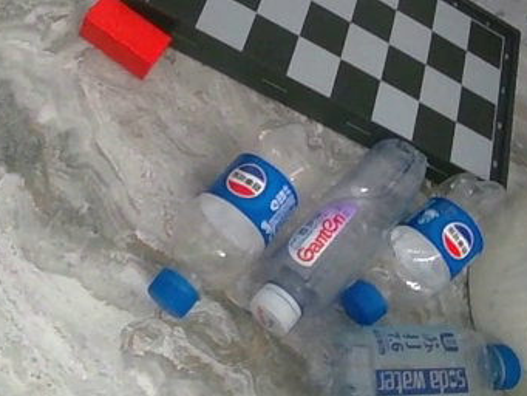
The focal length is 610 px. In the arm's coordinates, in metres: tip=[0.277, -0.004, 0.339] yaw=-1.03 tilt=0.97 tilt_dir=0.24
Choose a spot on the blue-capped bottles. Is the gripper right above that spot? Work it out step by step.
Blue-capped bottles: pixel (252, 200)
Spot straight below the gripper: (28, 389)
Offset right in the image ≈ 0.120 m
Offset up in the image ≈ 0.116 m
Image right, in the arm's axes = (cos(yaw), sin(yaw)) = (cos(-1.03), sin(-1.03)) = (0.515, -0.857)
Image up, in the arm's axes = (-sin(yaw), cos(yaw)) = (0.857, 0.515)
Move = offset right · image right + offset up · image up = 0.120 · (0.515, -0.857) + 0.116 · (0.857, 0.515) = (0.161, -0.043) m
New position = tip + move = (0.277, -0.004) + (0.161, -0.043) = (0.438, -0.047) m
Distance to move = √(0.161² + (-0.043)²) = 0.167 m
Lined up (within 0.02 m)? 0.167 ≥ 0.02, so no
